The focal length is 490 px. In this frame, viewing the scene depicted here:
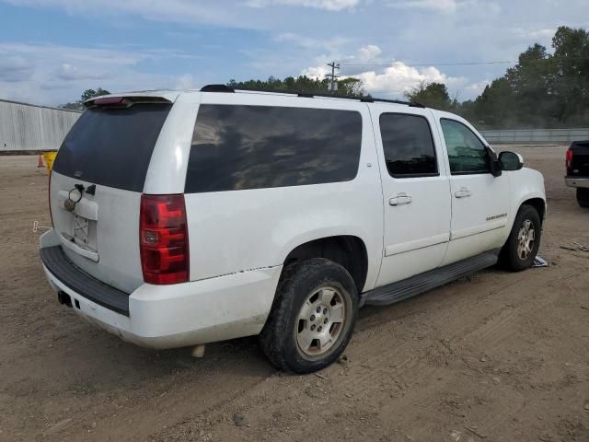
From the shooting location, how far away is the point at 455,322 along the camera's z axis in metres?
4.32

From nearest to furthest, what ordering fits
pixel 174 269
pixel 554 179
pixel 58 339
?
pixel 174 269
pixel 58 339
pixel 554 179

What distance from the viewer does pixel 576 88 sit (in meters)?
70.3

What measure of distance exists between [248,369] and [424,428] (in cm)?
127

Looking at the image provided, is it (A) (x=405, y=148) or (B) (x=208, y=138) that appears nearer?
(B) (x=208, y=138)

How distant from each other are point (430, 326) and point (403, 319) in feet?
0.84

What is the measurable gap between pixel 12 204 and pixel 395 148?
29.6ft

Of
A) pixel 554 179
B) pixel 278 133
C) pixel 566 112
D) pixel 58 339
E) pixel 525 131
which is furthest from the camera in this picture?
pixel 566 112

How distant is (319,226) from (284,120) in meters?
0.74

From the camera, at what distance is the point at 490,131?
207 ft

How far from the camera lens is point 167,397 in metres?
3.17

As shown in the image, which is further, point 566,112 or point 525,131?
point 566,112

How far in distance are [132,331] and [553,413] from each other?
2532 millimetres

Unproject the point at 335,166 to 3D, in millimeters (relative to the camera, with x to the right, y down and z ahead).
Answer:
(287, -383, 3441)

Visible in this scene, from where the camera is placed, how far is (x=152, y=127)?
287 cm

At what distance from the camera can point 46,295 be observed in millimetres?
4895

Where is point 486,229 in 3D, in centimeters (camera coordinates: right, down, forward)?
(191, 9, 489)

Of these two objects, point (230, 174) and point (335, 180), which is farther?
point (335, 180)

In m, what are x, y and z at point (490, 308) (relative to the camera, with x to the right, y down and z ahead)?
(1.84, 0.83, 4.63)

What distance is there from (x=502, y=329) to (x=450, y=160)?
5.01 feet

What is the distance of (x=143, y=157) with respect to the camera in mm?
2799

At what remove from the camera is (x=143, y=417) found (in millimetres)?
2939

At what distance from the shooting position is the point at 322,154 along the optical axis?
3.39 m
